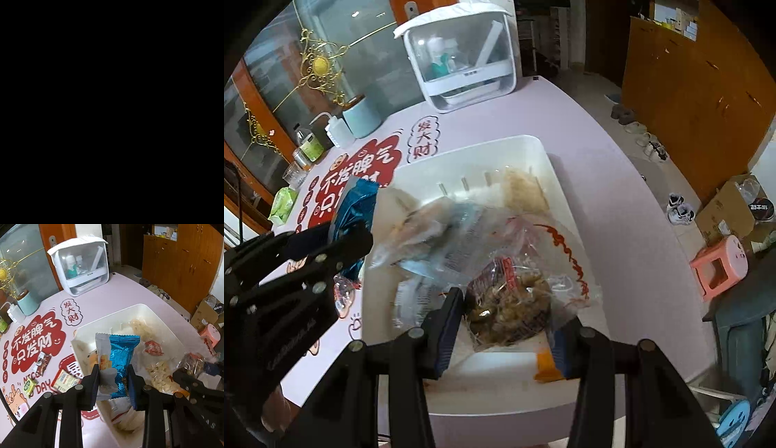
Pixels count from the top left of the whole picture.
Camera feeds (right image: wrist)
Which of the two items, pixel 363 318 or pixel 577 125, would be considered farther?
pixel 577 125

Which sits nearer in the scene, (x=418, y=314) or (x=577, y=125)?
(x=418, y=314)

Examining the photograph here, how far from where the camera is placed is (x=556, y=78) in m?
2.04

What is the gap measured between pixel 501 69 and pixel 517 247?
534 millimetres

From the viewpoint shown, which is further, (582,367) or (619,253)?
(619,253)

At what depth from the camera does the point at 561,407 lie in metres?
0.19

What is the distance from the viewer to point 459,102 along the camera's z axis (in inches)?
18.94

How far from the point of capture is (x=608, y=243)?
27.7 centimetres

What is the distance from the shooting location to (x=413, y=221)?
0.24 metres

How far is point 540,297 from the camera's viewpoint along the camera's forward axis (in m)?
0.10

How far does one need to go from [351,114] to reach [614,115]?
2000 mm

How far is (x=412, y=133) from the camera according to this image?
0.48 meters

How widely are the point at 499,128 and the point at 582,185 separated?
234 mm

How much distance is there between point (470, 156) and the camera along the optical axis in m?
0.29

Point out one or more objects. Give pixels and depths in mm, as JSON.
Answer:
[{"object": "white bin", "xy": [549, 179], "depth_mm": 254}]

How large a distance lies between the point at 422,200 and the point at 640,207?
37.2 centimetres

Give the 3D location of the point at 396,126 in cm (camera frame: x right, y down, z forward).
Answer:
(-31.6, -33.4, 52.1)

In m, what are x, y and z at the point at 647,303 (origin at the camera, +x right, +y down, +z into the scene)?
(0.202, 0.091, 0.229)
